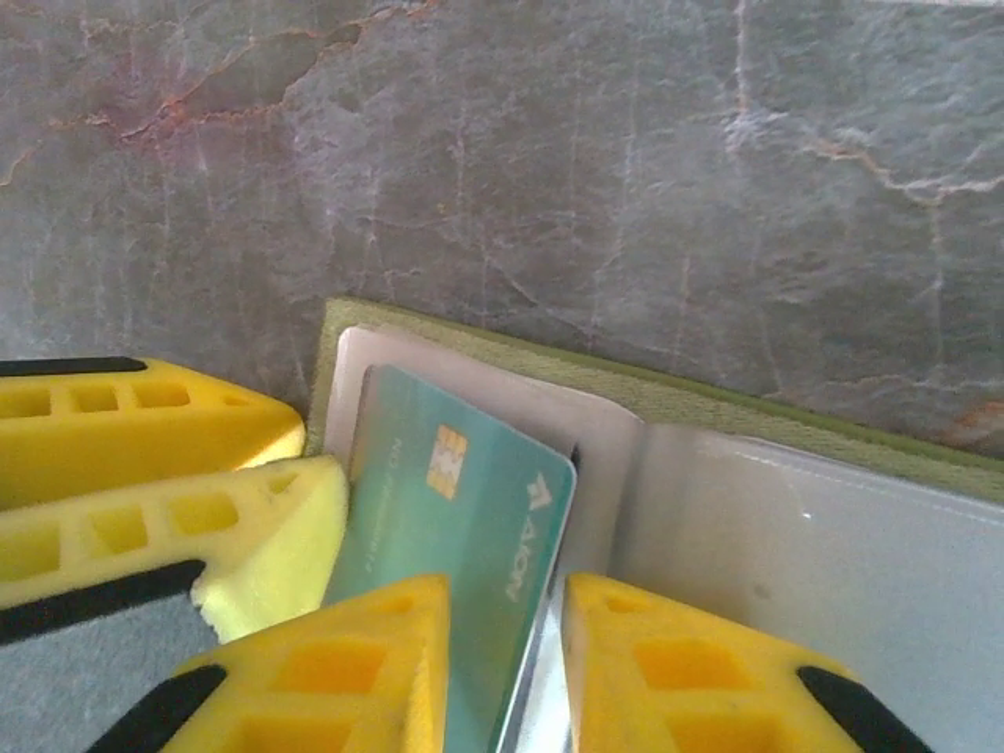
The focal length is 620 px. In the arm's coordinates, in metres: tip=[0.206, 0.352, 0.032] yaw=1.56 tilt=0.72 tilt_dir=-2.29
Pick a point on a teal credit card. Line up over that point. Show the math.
Teal credit card: at (454, 487)
Spot straight below the gripper: (511, 601)
Error right in the picture: about -0.014 m
Error up in the picture: about 0.016 m
Picture right, in the arm's axes = (cos(yaw), sin(yaw)) = (cos(1.56), sin(1.56)) = (0.011, 1.000)
Picture up, in the arm's axes = (-sin(yaw), cos(yaw)) = (-1.000, 0.011)
Move = error right * picture right + error up * picture up = -0.014 * (0.011, 1.000) + 0.016 * (-1.000, 0.011) = (-0.016, -0.014) m
New position = tip + move = (0.206, 0.352) + (-0.016, -0.014) = (0.190, 0.338) m
Length of the move = sqrt((-0.016)^2 + (-0.014)^2) = 0.021 m
Lined up already (within 0.02 m)? 0.021 >= 0.02, so no
